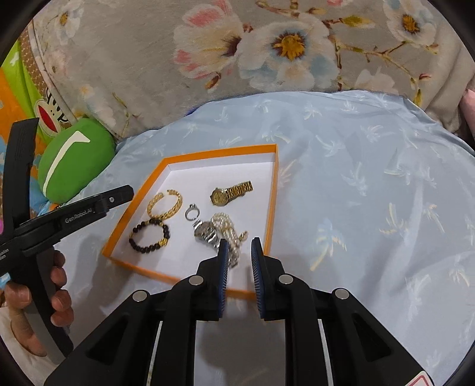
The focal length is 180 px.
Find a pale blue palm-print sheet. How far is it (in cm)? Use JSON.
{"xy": [375, 210], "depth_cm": 16.9}
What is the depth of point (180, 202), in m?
0.26
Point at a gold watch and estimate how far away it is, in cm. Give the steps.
Pixel: (220, 196)
Edge pixels: (211, 198), (252, 189)
Size in pixels = √((252 - 211)² + (198 - 189)²) = 42 px
Physical size ≈ 5.5 cm
Distance from the camera = focal length · physical size / size in pixels = 180 · 5.5 / 42 = 23.6 cm
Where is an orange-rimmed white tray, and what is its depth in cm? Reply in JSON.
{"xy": [193, 175], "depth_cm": 30.2}
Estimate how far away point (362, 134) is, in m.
0.24
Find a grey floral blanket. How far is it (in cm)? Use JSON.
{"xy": [131, 64], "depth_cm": 31.0}
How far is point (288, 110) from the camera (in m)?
0.32
